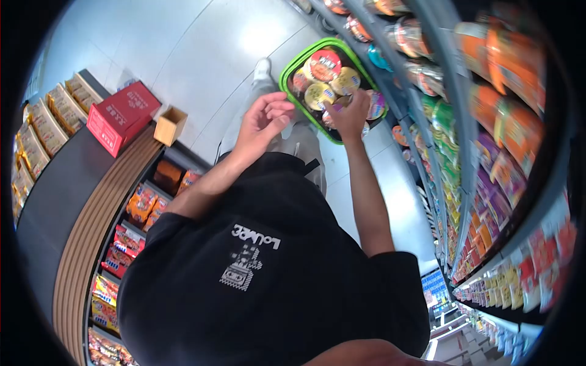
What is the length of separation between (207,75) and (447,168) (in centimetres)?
153.7

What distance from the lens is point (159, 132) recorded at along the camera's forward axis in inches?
42.74

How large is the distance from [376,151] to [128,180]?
2069 millimetres

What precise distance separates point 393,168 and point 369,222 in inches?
63.84

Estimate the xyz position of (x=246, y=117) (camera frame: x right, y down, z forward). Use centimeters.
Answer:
(-8.9, -11.0, 30.6)

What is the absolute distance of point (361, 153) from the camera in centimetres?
46.3

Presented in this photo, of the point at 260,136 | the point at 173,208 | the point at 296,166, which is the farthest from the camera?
the point at 296,166

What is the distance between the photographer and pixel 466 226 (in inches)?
25.78

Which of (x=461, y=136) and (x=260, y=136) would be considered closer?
(x=260, y=136)

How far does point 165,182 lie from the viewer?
134.3 cm

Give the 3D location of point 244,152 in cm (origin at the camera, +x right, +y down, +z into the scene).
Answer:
(-9.1, -4.6, 30.9)

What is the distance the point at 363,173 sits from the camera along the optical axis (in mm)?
448

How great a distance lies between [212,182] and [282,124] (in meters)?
0.165

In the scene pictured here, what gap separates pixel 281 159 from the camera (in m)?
0.500

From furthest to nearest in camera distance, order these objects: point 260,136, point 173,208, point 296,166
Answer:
point 296,166, point 173,208, point 260,136

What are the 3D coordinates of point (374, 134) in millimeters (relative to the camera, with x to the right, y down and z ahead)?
(688, -403, 1537)

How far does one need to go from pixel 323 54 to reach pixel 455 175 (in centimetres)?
75.6

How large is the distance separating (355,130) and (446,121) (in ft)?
1.079

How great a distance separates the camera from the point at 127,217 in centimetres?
87.3

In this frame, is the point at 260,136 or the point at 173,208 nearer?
the point at 260,136

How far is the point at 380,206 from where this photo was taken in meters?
0.431

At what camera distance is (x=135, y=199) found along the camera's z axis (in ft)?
2.937
